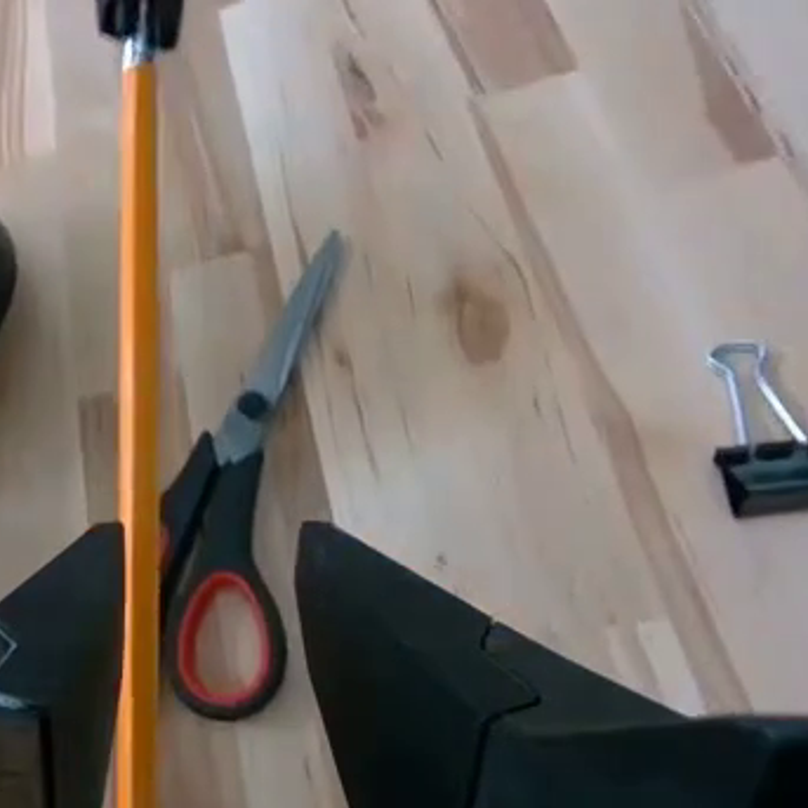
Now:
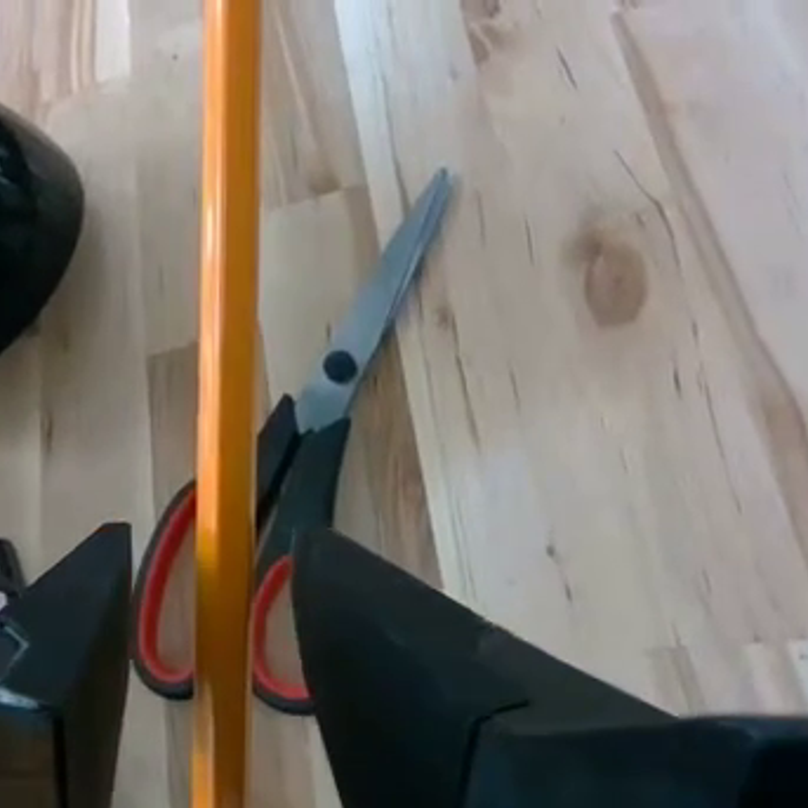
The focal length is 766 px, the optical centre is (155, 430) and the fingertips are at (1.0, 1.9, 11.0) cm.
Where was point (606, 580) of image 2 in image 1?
[490, 581]
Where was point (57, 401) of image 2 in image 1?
out of view
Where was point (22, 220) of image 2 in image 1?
out of view
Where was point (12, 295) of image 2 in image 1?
out of view
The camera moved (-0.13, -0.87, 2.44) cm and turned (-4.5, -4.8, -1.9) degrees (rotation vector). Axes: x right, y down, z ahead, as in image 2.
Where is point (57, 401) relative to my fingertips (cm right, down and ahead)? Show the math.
In image 1: out of view, so can't triangulate
Depth: about 29.8 cm
Right of the camera = (x - centre x) * depth / focal length = (57 - 155) * 29.8 / 766 = -3.8 cm
Down from the camera = (y - centre y) * depth / focal length = (401 - 430) * 29.8 / 766 = -1.1 cm
From the fingertips = (right, down, depth) - fingertips = (-3.8, -1.1, 29.8) - (1.0, 1.9, 11.0) = (-4.8, -3.0, 18.8) cm
Between the fingers? no
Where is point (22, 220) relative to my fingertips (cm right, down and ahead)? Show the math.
In image 1: out of view, so can't triangulate
Depth: about 27.2 cm
Right of the camera = (x - centre x) * depth / focal length = (22 - 155) * 27.2 / 766 = -4.7 cm
Down from the camera = (y - centre y) * depth / focal length = (220 - 430) * 27.2 / 766 = -7.5 cm
From the fingertips = (right, down, depth) - fingertips = (-4.7, -7.5, 27.2) - (1.0, 1.9, 11.0) = (-5.7, -9.4, 16.2) cm
Between the fingers? no
